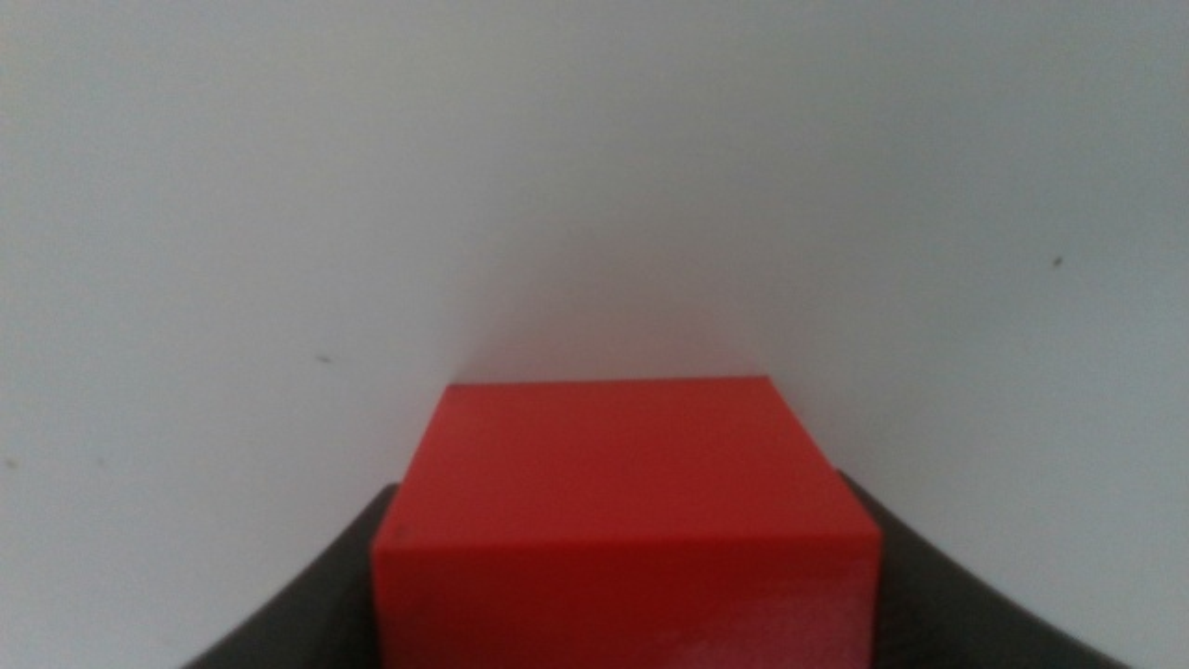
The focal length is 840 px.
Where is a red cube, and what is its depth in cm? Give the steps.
Position in the image: (628, 528)
Endpoints: (383, 523), (872, 523)
Size in the image = 872 - 383 = 489 px
Physical size ≈ 5.4 cm
Depth = focal length × physical size / size in the image = 840 × 5.4 / 489 = 9.3 cm
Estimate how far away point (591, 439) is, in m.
0.114
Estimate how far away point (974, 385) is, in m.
0.136
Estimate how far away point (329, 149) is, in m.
0.125
